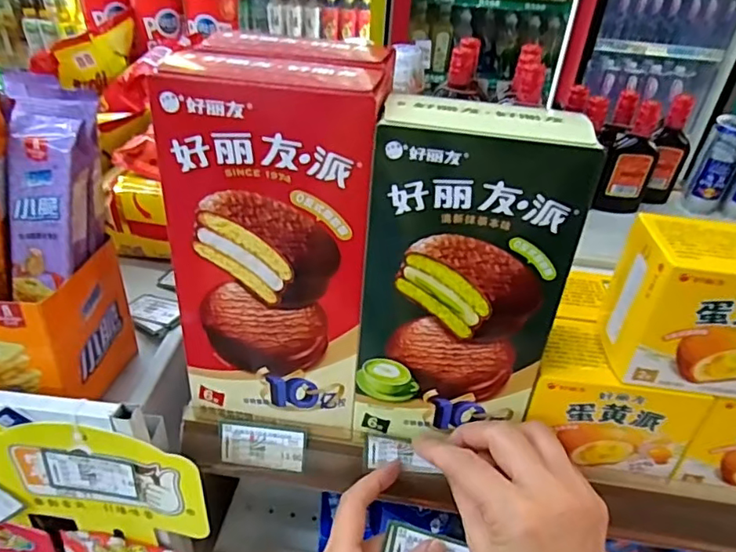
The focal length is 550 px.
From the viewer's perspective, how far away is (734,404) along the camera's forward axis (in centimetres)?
34.1

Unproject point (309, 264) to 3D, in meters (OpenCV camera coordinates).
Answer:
(-0.033, -0.007, 0.318)

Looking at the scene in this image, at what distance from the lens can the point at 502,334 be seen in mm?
325

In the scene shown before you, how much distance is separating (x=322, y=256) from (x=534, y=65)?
1.580 feet

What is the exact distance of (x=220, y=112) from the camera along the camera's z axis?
0.278 metres

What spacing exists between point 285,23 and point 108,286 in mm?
1848

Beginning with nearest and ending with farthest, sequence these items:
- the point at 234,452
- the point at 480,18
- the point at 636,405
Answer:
the point at 636,405, the point at 234,452, the point at 480,18

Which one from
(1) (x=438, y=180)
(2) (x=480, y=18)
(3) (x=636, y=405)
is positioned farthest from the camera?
(2) (x=480, y=18)

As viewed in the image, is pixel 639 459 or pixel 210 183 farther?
pixel 639 459

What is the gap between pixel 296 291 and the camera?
1.080 ft

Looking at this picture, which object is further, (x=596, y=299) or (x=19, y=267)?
(x=596, y=299)

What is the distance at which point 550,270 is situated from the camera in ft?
0.976

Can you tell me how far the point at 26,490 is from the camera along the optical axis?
381 mm

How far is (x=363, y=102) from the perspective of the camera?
26.8 centimetres

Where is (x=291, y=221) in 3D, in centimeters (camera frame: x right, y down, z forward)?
(-4.2, -3.0, 30.5)

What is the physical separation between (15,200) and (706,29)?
7.817 feet

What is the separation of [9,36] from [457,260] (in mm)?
2620

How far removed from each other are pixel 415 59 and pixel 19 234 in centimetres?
53.8

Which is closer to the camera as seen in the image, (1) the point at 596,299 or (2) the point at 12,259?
(2) the point at 12,259

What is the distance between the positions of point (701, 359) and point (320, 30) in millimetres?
1917

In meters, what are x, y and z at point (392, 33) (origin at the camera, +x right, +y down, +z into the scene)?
(0.080, -0.803, 1.830)

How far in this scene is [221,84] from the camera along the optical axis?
0.272 m

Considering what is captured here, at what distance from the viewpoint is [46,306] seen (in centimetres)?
34.6
